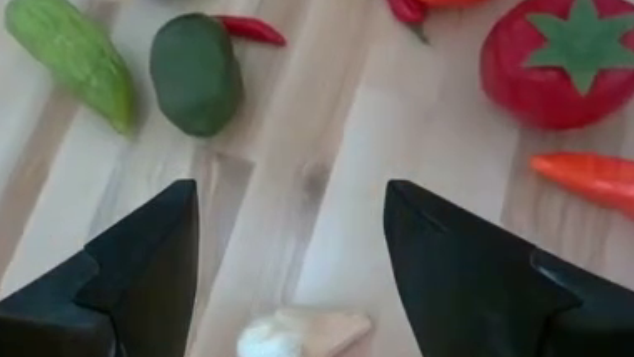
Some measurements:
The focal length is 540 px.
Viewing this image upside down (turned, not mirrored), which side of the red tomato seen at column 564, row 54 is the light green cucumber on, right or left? Right
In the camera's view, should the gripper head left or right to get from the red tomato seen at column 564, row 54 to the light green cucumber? Left
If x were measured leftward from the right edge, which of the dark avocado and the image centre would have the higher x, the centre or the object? The object
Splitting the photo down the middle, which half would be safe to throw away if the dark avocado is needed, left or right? Right
